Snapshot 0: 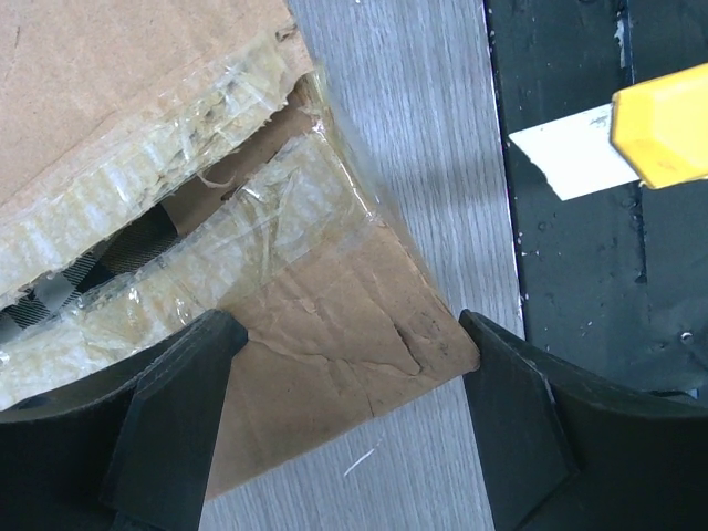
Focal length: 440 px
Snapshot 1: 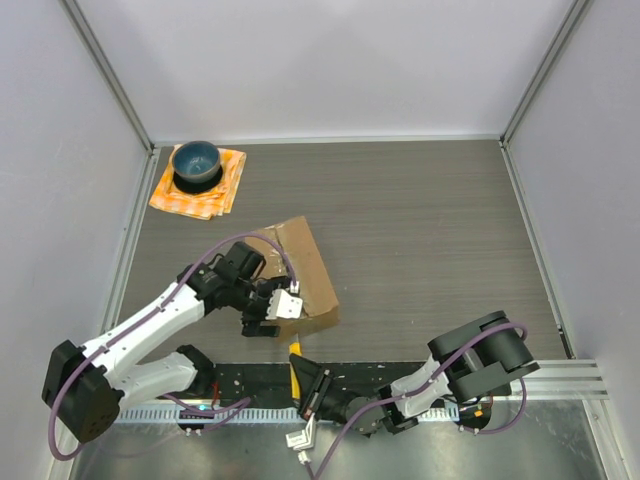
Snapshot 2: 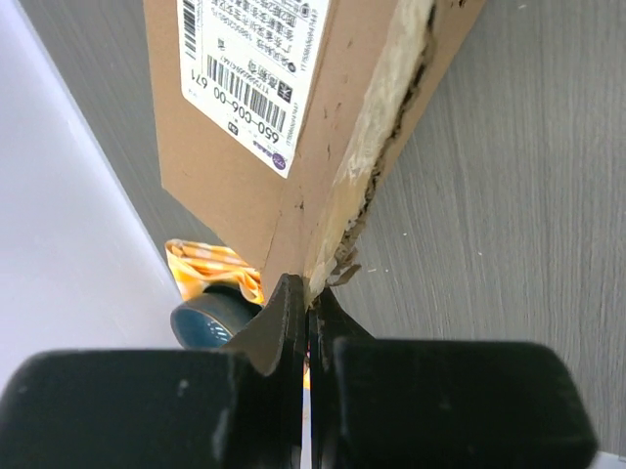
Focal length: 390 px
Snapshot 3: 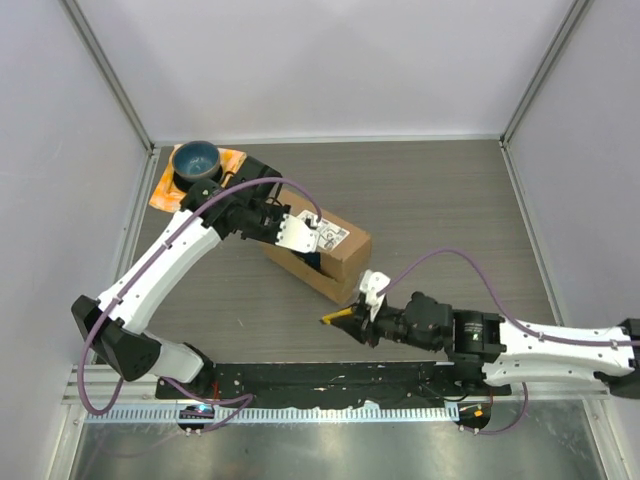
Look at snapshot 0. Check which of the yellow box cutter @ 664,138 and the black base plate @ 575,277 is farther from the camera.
The black base plate lies farther out.
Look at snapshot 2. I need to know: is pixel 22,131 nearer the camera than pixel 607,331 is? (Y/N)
N
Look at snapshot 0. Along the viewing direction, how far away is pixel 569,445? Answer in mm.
Looks like 76 mm.
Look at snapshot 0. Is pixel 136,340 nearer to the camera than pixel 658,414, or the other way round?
Pixel 658,414, by the look of it.
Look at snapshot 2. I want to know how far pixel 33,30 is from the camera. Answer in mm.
That's 474 mm.
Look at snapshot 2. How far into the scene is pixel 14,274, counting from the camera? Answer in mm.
The camera is 479 mm from pixel 14,274.
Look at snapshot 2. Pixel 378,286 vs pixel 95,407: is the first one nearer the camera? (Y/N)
N
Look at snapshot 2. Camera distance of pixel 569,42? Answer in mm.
Estimated at 251 mm.
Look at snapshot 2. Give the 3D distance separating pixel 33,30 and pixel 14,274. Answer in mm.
My estimate is 306 mm.
